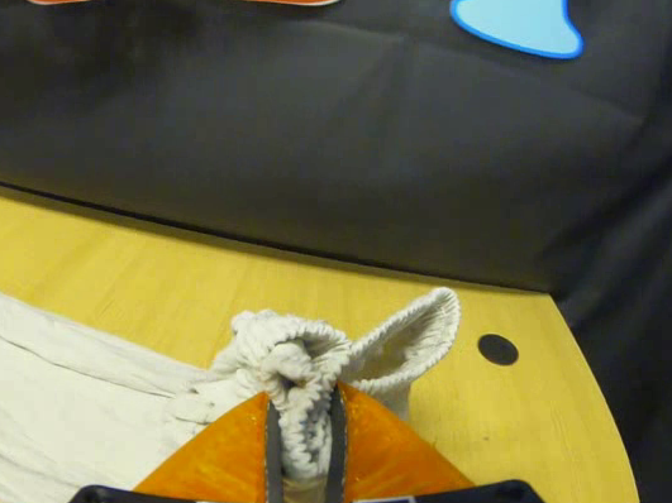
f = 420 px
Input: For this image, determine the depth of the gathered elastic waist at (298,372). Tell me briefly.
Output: From the lens, the gathered elastic waist at (298,372) is about 13.0 cm away.
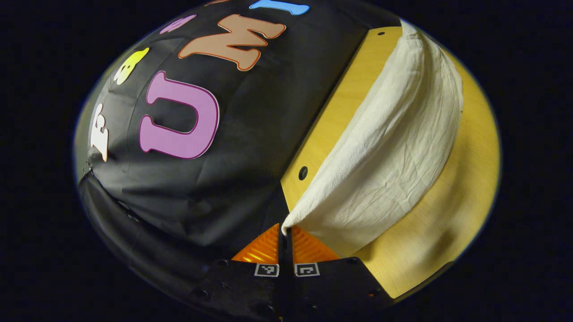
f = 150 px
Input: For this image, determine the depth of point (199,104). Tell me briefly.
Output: From the lens, point (199,104) is about 34.0 cm away.
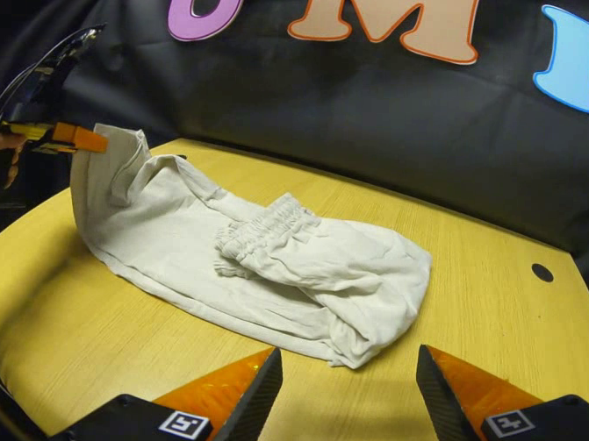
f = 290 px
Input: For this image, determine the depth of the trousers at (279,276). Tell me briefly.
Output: From the lens, the trousers at (279,276) is about 29.1 cm away.
